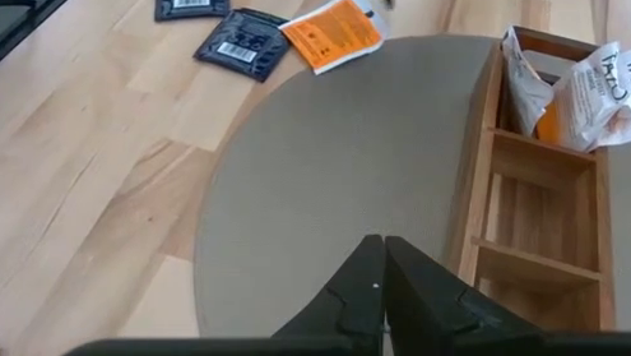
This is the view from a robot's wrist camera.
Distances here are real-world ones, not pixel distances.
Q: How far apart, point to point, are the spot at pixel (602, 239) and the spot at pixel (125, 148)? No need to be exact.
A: roughly 31 cm
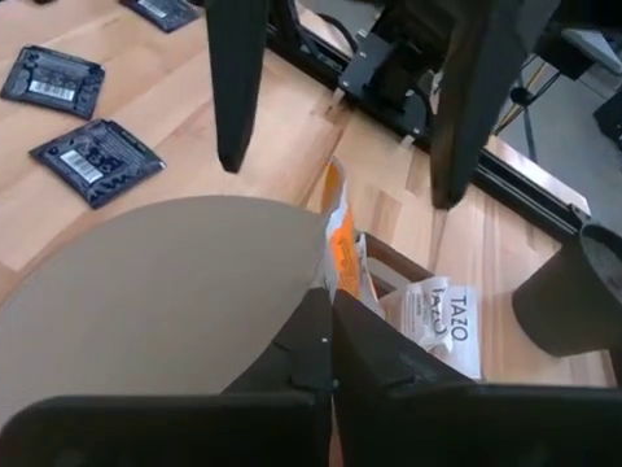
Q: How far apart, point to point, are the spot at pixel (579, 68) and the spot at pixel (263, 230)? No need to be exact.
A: roughly 80 cm
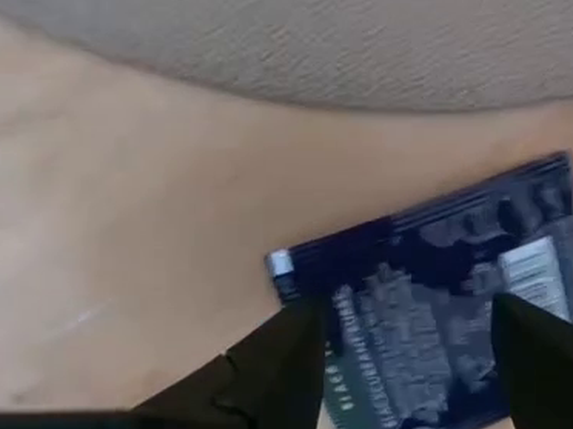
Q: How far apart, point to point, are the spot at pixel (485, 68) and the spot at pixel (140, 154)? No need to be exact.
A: roughly 8 cm
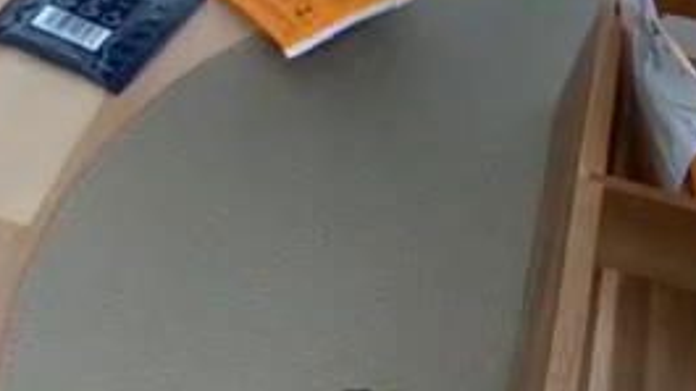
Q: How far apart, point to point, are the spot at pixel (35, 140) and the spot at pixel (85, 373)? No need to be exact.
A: roughly 10 cm
